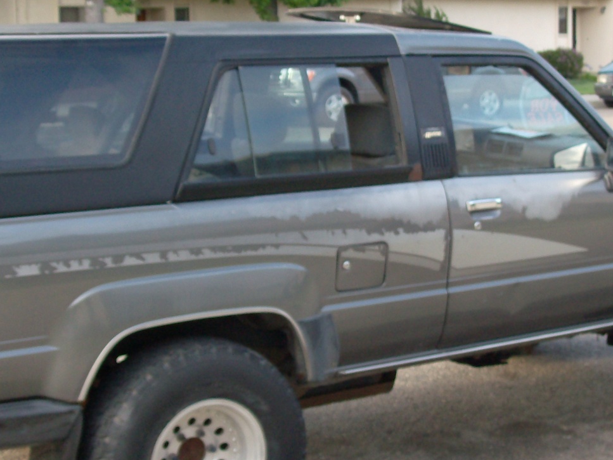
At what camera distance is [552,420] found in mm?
5603

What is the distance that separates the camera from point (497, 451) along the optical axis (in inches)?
205

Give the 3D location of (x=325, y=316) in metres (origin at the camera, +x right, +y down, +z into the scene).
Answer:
(0.07, 0.33, 4.10)

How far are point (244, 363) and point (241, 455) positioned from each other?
365 millimetres

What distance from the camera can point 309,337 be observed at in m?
4.07

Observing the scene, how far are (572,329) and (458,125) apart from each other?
3.64 feet

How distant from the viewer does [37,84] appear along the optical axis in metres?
3.74

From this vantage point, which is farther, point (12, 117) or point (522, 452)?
point (522, 452)

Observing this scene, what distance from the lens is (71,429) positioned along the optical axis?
144 inches

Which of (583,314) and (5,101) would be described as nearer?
(5,101)

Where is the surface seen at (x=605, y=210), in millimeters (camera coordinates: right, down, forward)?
(1349, -87, 4749)

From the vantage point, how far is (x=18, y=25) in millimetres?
3957

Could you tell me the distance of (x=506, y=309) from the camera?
458 cm

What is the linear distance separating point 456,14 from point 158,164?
32.1 meters

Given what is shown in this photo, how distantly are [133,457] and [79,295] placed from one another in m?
0.59

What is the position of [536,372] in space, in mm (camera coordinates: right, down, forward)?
(1384, 855, 6390)

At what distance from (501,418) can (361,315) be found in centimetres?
181

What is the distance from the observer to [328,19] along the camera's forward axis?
515 centimetres

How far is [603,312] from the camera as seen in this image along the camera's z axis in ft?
16.1

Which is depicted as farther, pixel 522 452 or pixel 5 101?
pixel 522 452

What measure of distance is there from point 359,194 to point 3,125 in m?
1.36
